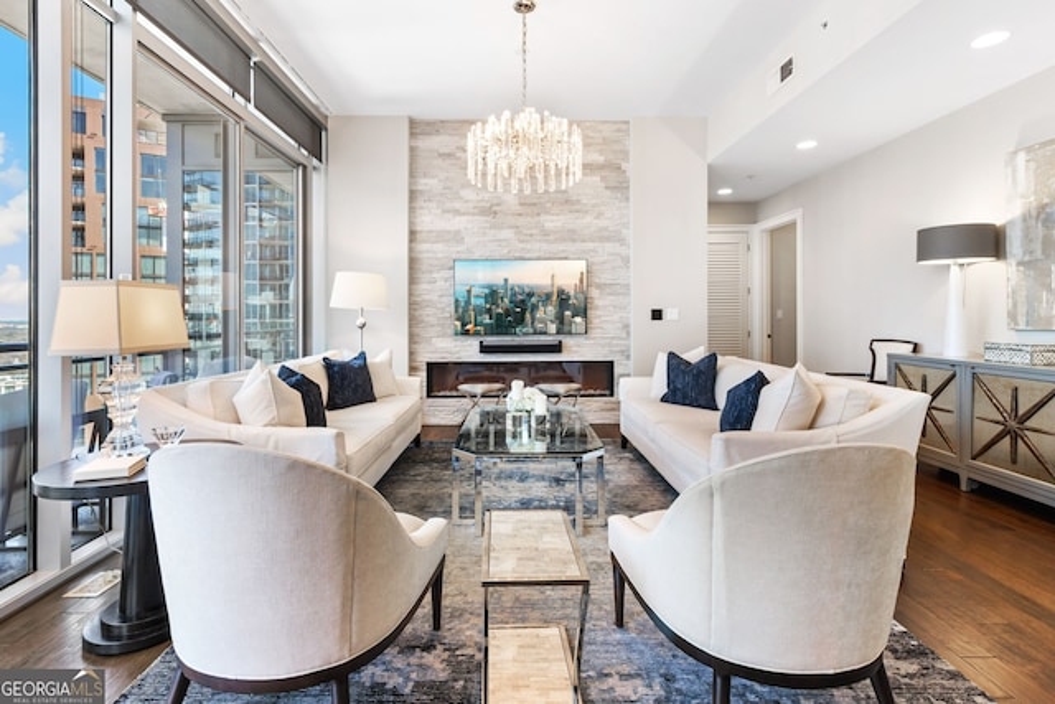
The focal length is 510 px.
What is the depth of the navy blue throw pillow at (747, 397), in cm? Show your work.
Edge pixels: (756, 371), (732, 431)
Real span ≈ 34.8 cm
Span in pixels = √((756 - 732)² + (431 - 371)²) = 65 px
Depth = focal length · real span / span in pixels = 510 · 34.8 / 65 = 273.0 cm
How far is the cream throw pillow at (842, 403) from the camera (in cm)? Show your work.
Edge pixels: (819, 406), (872, 406)
Real span ≈ 24.8 cm
Span in pixels = 872 - 819 = 53 px
Depth = focal length · real span / span in pixels = 510 · 24.8 / 53 = 238.6 cm
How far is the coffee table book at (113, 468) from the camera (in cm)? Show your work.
Edge pixels: (74, 471), (146, 465)
Real span ≈ 24.4 cm
Span in pixels = √((146 - 74)² + (471 - 465)²) = 72 px
Depth = focal length · real span / span in pixels = 510 · 24.4 / 72 = 172.8 cm
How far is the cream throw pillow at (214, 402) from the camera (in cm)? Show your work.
Edge pixels: (185, 387), (240, 387)
Real span ≈ 26.9 cm
Span in pixels = 240 - 185 = 55 px
Depth = focal length · real span / span in pixels = 510 · 26.9 / 55 = 249.4 cm
